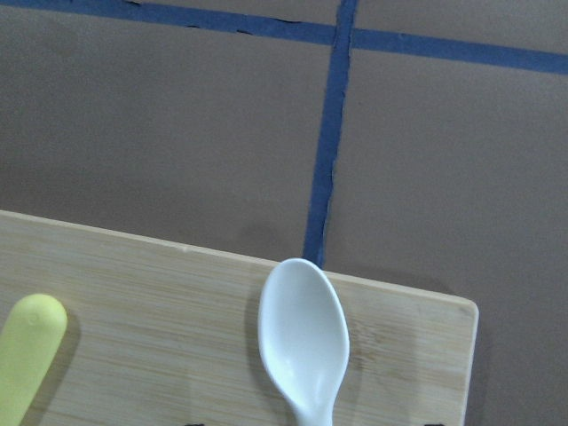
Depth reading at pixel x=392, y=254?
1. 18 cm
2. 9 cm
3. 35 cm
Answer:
1
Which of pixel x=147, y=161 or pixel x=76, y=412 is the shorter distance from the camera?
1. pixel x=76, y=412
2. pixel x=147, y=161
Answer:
1
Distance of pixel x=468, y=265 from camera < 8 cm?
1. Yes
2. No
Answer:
2
